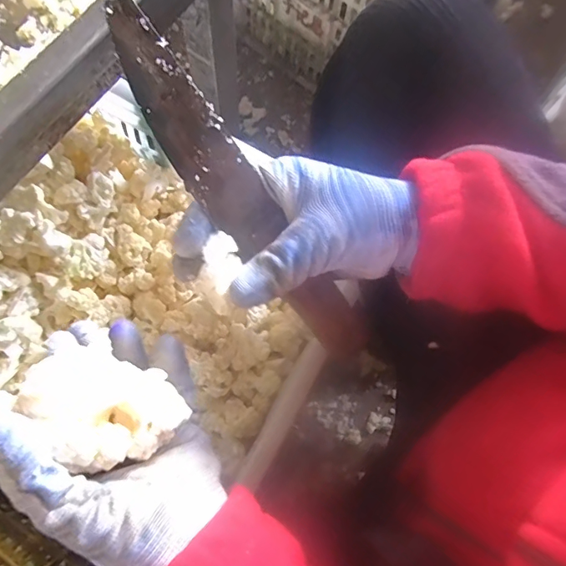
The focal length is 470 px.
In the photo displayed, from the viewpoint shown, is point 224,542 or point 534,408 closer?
point 224,542

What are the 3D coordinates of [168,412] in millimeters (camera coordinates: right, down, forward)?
(-57, 65, 232)

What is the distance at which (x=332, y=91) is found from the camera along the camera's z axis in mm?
375

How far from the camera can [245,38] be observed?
78.8cm

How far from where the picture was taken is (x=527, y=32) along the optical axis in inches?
32.90

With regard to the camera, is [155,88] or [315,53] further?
[315,53]

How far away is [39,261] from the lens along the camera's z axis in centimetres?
49.4

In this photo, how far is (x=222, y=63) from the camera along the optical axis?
0.49 meters

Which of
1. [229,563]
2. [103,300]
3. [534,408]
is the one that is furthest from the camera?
[103,300]

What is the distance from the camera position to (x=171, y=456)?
0.24 meters

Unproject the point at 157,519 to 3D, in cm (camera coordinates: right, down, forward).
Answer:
(-5.8, 10.9, 21.1)

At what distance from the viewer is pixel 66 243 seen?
465 mm

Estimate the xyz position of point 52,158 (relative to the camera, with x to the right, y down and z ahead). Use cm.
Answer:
(-23.4, -12.7, 47.6)

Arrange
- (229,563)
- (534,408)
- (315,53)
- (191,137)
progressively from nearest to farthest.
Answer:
(229,563), (191,137), (534,408), (315,53)

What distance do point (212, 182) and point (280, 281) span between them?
0.205 feet

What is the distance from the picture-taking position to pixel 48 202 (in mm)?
481

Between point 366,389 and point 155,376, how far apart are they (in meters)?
0.49

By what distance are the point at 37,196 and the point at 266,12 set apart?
1.530 ft

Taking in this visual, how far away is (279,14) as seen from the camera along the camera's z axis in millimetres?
703

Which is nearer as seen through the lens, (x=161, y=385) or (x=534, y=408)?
(x=161, y=385)

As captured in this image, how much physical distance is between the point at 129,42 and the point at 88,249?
31.6 centimetres

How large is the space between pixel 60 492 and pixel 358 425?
1.671 feet

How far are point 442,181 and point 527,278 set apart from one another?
0.229ft
